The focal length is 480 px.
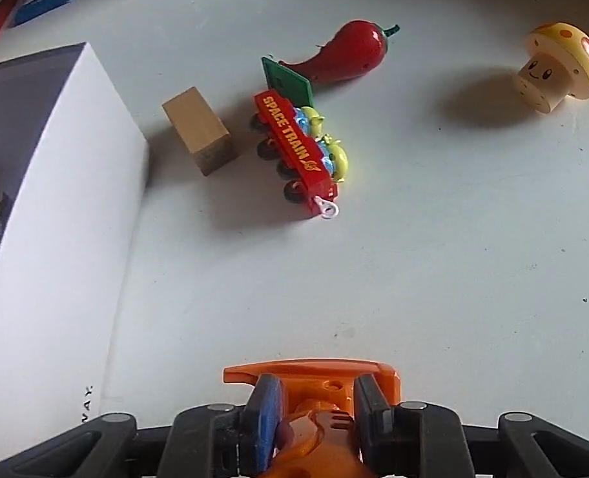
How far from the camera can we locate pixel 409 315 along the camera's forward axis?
0.278 m

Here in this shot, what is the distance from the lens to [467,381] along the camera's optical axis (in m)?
0.255

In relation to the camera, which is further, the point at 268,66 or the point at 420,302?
the point at 268,66

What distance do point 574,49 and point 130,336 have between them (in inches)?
14.26

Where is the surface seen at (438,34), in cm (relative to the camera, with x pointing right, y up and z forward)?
(12.3, 18.1, 38.2)

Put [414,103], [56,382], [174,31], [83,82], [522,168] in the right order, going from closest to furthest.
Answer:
[56,382], [83,82], [522,168], [414,103], [174,31]

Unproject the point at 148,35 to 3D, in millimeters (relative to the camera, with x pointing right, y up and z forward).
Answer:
(-145, 203, 434)

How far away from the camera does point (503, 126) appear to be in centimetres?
33.0

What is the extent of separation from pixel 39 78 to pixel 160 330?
0.187m

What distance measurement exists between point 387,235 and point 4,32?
21.90 inches

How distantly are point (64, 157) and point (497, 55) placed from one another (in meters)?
0.340

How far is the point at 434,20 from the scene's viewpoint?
39.1 centimetres

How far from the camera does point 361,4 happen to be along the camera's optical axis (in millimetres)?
411

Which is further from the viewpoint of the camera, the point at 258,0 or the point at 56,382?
the point at 258,0

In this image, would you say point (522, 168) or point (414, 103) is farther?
point (414, 103)

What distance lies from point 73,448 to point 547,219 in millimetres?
307

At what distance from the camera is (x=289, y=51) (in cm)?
39.2

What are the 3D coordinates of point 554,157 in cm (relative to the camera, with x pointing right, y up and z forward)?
(18.9, 6.3, 31.3)

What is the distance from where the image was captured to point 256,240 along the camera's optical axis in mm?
314

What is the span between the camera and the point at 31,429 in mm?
204

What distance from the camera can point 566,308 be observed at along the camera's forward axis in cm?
26.5

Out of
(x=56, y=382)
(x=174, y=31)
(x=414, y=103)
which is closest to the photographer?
(x=56, y=382)

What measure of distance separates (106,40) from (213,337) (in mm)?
341
